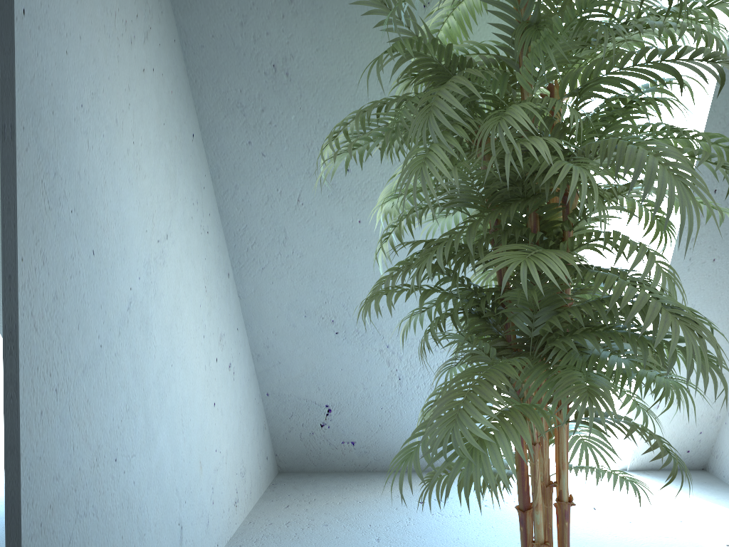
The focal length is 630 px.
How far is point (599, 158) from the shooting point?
143 cm

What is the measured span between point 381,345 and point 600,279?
1.74 m

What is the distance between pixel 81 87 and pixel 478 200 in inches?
37.6

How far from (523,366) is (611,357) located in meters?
0.19

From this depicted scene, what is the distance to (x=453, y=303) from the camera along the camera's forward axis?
62.5 inches

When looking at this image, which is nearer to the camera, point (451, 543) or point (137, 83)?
point (137, 83)

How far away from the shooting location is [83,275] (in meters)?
1.45

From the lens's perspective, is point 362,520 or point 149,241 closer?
point 149,241

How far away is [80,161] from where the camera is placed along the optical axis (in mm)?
1445

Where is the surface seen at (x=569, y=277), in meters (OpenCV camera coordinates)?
(0.35, 0.01, 1.09)

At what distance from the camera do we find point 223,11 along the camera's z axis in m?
2.05

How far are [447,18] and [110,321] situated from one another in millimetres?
1190

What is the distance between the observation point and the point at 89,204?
1481mm

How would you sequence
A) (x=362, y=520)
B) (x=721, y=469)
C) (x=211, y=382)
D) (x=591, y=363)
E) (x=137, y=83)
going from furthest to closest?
(x=721, y=469), (x=362, y=520), (x=211, y=382), (x=137, y=83), (x=591, y=363)

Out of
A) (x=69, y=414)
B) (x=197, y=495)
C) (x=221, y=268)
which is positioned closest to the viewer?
(x=69, y=414)

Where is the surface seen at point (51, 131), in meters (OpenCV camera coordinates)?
(-0.66, -0.30, 1.33)

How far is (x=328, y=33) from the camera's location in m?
2.07

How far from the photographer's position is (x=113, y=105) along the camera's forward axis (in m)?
1.62

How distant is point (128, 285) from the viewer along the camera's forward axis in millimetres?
1673

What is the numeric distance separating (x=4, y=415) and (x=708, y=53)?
1467 mm

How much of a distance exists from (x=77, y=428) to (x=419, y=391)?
6.09 ft

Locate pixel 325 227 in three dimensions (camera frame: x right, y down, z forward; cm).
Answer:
(-15, -18, 250)

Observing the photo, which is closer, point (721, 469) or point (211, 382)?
point (211, 382)
